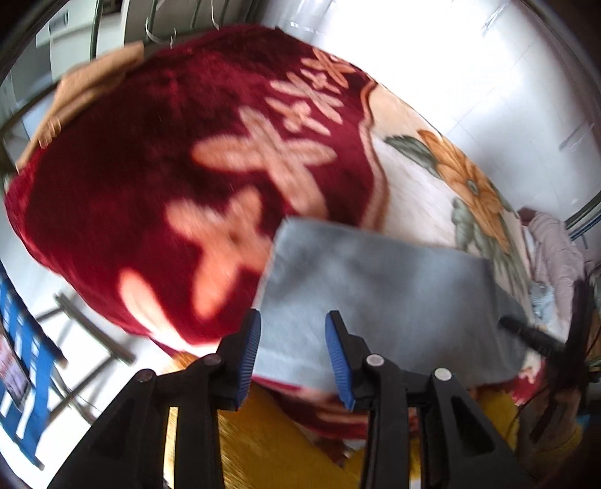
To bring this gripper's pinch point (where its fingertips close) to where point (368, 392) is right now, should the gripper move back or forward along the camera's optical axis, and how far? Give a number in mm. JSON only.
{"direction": "back", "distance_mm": 65}

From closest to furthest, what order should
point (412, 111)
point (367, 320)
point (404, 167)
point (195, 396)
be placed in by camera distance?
point (195, 396) → point (367, 320) → point (404, 167) → point (412, 111)

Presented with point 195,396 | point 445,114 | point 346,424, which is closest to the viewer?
point 195,396

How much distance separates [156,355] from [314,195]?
0.52m

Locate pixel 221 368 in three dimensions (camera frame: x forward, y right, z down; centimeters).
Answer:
(7.4, -2.5, 4.0)

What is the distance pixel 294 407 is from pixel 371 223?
23.3cm

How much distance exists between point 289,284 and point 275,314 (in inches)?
1.01

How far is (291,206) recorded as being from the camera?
0.663 feet

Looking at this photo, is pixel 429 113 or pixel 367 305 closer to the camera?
pixel 367 305

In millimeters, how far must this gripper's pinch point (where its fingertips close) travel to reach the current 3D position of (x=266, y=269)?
50

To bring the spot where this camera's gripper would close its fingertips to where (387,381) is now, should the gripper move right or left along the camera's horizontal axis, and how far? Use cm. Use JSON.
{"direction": "right", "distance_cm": 3.2}

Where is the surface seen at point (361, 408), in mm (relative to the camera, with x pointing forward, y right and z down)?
(64, 24, 52)

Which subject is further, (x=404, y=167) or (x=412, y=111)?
(x=412, y=111)

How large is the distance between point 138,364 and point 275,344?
0.49 m

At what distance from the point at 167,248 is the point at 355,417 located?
28.3cm

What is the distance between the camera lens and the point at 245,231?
0.566ft

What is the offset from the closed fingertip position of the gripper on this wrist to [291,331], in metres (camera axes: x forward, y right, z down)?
(0.028, 0.001, 0.019)

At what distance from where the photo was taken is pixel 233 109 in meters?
0.23

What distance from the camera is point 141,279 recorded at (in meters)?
0.14

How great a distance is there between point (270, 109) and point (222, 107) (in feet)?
0.27

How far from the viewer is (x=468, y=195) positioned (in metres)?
0.51

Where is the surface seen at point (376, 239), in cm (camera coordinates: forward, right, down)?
(21.9, 8.5, -1.7)

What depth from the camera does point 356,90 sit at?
18.33 inches

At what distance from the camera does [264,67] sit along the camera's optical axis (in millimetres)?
325

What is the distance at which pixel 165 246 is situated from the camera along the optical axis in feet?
0.47

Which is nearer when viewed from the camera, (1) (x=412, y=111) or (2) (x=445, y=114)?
(1) (x=412, y=111)

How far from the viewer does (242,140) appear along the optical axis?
21.0 cm
